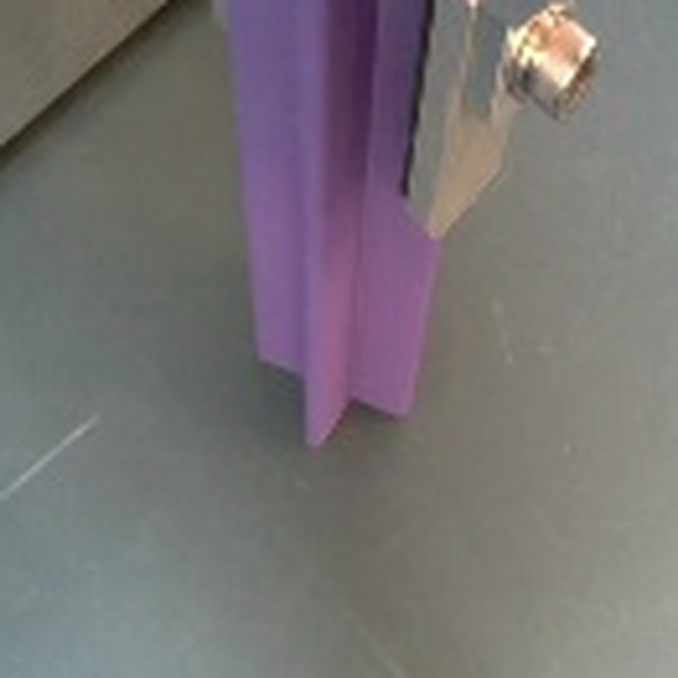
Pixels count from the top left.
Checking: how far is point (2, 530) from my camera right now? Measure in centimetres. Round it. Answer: 20cm
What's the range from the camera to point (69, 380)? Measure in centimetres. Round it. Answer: 22cm
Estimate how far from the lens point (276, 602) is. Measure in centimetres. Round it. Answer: 20cm
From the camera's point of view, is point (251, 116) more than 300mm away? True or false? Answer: False
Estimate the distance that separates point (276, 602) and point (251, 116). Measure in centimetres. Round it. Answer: 9cm
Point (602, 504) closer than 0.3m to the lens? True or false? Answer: True
